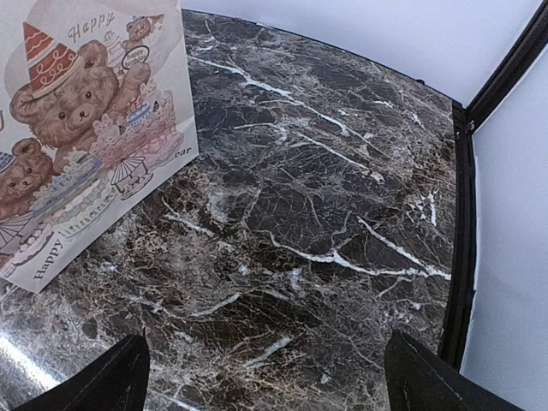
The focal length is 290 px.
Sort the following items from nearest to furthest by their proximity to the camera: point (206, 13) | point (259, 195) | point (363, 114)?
point (259, 195)
point (363, 114)
point (206, 13)

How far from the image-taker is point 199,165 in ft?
0.906

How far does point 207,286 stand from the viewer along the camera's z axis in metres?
0.226

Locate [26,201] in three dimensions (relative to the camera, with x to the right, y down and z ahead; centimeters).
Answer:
(-15.0, -0.3, 14.2)

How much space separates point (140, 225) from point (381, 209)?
0.226 meters

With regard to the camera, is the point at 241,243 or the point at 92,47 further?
the point at 241,243

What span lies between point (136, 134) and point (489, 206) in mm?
417

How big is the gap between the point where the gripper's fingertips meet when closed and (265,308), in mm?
132

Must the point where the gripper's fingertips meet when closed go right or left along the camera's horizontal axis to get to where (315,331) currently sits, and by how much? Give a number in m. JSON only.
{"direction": "right", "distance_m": 0.039}

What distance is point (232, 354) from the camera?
0.669 ft

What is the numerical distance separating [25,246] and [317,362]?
241 mm

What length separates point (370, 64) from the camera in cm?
38.5

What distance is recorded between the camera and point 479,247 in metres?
0.310

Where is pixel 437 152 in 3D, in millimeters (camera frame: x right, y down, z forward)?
(214, -66, 319)

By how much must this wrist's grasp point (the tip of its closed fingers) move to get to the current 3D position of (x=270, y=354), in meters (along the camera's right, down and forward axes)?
(0.003, 0.062, 0.113)

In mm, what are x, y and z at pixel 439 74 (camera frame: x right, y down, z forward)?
(285, -215, 391)

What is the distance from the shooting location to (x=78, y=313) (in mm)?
201

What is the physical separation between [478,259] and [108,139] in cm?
41.1

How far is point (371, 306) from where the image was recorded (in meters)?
0.230

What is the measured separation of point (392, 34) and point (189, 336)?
47.5 cm

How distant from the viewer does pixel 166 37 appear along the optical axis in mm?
150

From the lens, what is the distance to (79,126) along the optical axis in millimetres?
140

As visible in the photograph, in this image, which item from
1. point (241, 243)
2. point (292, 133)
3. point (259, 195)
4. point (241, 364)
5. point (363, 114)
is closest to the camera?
point (241, 364)

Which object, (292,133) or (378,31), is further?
(378,31)

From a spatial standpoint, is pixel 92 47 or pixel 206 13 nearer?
pixel 92 47

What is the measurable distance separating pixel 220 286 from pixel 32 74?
19.4cm

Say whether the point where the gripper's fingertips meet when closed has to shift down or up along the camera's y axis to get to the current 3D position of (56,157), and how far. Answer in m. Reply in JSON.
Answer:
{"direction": "up", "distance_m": 0.080}
